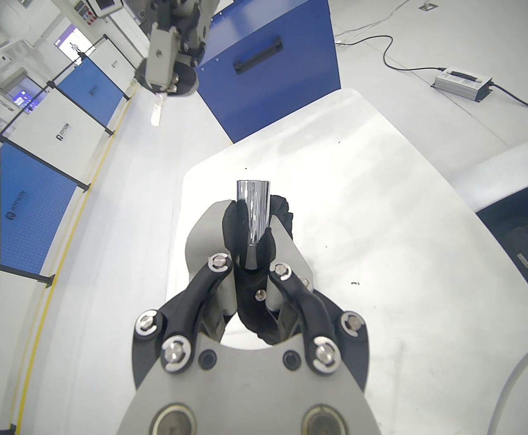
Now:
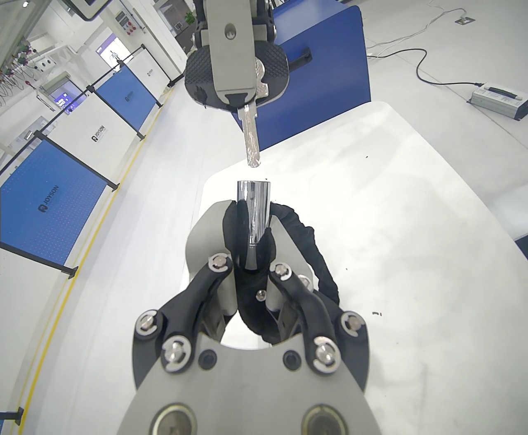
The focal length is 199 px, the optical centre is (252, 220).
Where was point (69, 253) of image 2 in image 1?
[44, 261]
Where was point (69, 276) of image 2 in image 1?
[46, 285]
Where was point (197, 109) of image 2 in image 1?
[168, 100]
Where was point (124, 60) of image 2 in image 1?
[86, 52]
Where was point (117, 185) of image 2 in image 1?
[88, 186]
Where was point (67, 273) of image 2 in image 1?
[44, 282]
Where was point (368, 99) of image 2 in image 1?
[339, 87]
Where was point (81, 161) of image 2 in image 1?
[47, 163]
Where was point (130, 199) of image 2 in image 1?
[103, 200]
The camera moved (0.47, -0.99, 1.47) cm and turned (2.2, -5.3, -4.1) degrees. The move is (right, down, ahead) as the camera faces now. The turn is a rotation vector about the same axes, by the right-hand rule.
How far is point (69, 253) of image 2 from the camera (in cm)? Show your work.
Match in image 1: (44, 261)
Lens distortion: too large to triangulate
Depth: about 238.8 cm
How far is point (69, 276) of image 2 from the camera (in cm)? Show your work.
Match in image 1: (46, 285)
Lens distortion: too large to triangulate
Depth: about 229.8 cm
